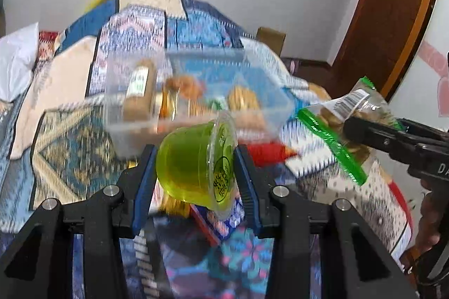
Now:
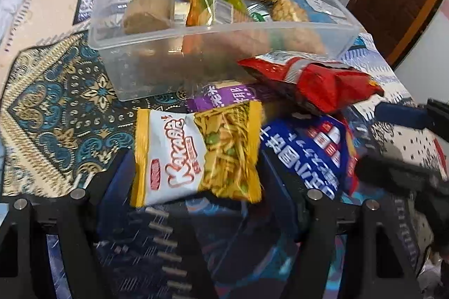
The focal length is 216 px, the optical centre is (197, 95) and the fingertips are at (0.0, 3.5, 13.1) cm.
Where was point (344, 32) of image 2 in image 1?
[281, 112]
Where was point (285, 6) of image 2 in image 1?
[236, 92]
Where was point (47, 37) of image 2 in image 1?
[65, 103]
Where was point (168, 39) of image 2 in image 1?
[148, 127]
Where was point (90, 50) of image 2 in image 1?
[99, 121]
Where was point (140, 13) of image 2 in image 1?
[131, 108]
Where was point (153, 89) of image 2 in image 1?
[139, 151]
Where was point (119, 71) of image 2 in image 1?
[118, 140]
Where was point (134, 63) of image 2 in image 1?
[128, 137]
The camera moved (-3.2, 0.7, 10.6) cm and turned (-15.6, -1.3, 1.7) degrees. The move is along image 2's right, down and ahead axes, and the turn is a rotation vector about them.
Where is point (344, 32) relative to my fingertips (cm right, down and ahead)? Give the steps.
Same point in image 1: (281, 112)
Lens distortion: too large to triangulate
Depth by eye: about 17.1 cm
Right of the camera: about 14.6 cm
Down from the camera: about -6.2 cm
From the fingertips = (right, down, depth) - fingertips = (14.6, -6.2, 17.1) - (0.0, 3.5, 13.1) = (14.6, -9.7, 4.0) cm
Is that point where the fingertips would close? no
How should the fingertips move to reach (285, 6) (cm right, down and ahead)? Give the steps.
Same point in image 1: (236, 92)
Lens distortion: too large to triangulate
Depth by eye: about 22.0 cm
Right of the camera: about 10.1 cm
Down from the camera: about -10.2 cm
From the fingertips = (right, down, depth) - fingertips = (10.1, -10.2, 22.0) - (0.0, 3.5, 13.1) = (10.1, -13.7, 8.9) cm
Is that point where the fingertips would close? no
